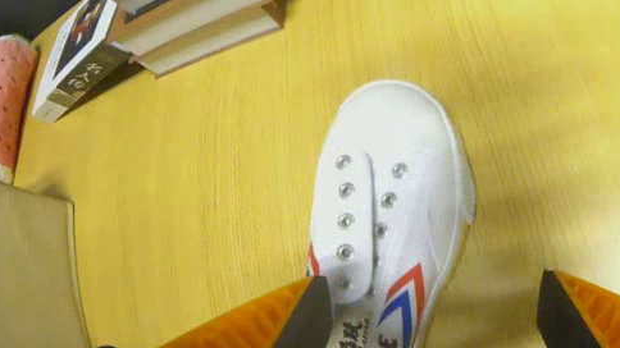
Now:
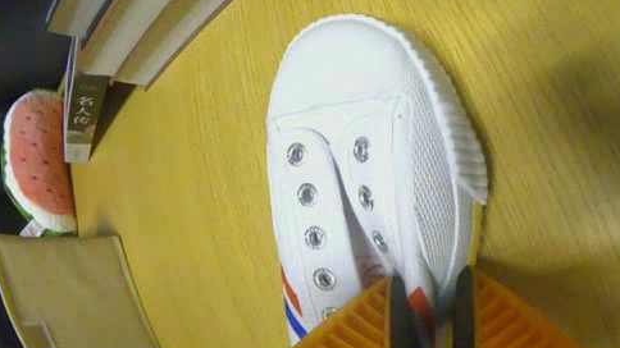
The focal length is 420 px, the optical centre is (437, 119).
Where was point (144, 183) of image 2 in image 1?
[125, 160]
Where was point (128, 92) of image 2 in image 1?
[132, 74]
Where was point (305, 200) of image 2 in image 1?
[345, 197]
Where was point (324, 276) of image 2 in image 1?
[348, 253]
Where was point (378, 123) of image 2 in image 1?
[415, 156]
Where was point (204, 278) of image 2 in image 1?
[172, 257]
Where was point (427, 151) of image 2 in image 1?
[444, 180]
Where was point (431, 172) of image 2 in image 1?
[444, 193]
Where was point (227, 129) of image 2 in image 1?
[245, 135]
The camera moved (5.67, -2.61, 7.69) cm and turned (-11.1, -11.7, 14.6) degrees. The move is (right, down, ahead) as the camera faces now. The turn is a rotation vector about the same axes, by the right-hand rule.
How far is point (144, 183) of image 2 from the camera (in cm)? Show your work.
In image 1: (125, 160)
Lens distortion: too large to triangulate
Depth by eye ≈ 33.8 cm
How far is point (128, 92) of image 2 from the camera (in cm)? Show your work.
In image 1: (132, 74)
Lens distortion: too large to triangulate
Depth by eye ≈ 38.1 cm
